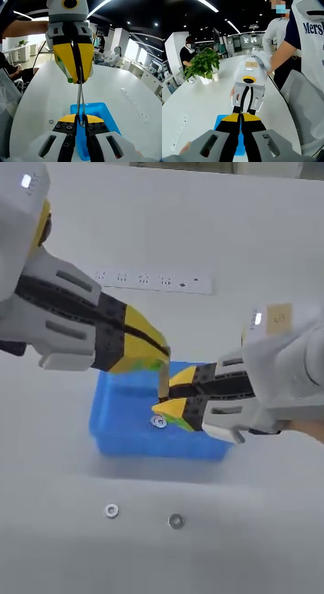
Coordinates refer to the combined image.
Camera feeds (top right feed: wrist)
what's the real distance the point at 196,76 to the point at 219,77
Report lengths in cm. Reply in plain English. Measured in 3D, the distance from the point at 196,76 to the point at 219,77 is 52.9 cm.
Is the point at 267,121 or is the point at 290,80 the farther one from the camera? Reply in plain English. Between the point at 290,80 and the point at 267,121, the one that lies farther from the camera is the point at 290,80.
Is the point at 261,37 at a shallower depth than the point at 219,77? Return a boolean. false
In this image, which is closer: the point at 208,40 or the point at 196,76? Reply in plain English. For the point at 208,40 versus the point at 196,76, closer to the camera is the point at 196,76.
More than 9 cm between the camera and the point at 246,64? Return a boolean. true
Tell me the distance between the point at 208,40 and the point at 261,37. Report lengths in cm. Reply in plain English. Measured point to point, the point at 208,40 and the point at 261,37 are 436.1 cm apart.
